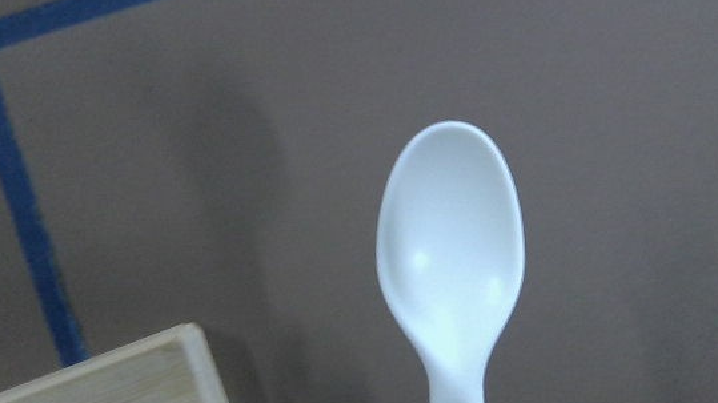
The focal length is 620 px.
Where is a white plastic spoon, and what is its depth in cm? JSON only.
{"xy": [449, 225], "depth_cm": 15.2}
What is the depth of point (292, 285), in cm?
23.4
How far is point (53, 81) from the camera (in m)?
0.226
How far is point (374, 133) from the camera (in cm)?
23.7
